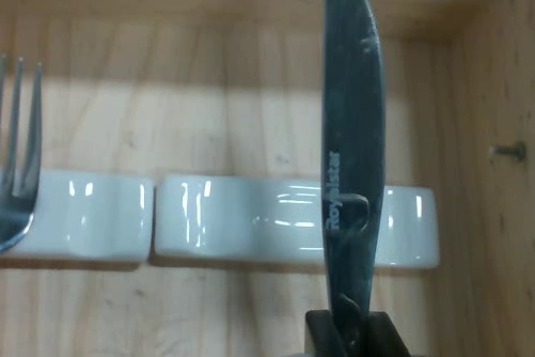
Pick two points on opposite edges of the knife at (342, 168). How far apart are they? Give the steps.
Physical span ~ 1.6 cm
Edge pixels: (321, 168), (383, 168)
Apparent span = 383 - 321 = 62 px
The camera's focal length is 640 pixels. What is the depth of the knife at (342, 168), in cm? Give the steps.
Depth = focal length * physical span / apparent span = 640 * 1.6 / 62 = 16.5 cm
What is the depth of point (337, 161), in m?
0.17
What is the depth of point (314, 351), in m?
0.15
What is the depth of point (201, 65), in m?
0.28
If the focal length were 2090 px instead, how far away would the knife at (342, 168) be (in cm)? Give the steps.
Depth = focal length * physical span / apparent span = 2090 * 1.6 / 62 = 53.9 cm
